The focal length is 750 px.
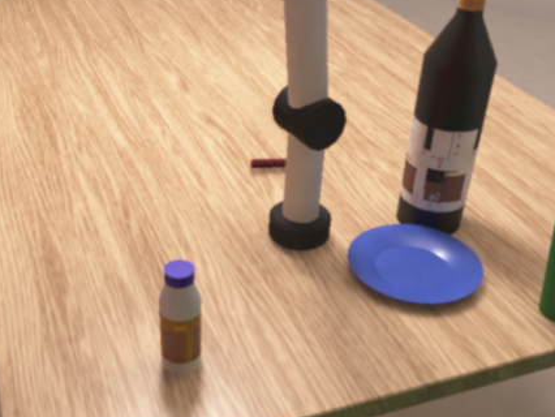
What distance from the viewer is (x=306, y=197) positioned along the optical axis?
37.07 inches

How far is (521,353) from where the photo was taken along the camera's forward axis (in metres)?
0.82

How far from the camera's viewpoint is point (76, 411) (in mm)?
716

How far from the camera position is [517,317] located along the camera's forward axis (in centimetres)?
87.9

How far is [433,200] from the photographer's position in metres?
0.98

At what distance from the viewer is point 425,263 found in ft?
3.12

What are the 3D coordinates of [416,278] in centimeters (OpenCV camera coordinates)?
(17.1, 8.6, 92.5)

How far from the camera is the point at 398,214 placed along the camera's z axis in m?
1.04

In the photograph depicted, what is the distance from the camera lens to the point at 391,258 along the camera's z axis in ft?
3.14

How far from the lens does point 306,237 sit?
3.128 feet

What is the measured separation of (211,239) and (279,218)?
0.309 ft

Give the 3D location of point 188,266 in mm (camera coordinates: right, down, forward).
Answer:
(-87, 57, 724)

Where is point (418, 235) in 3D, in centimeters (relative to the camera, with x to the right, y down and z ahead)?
(18.6, 3.6, 99.4)
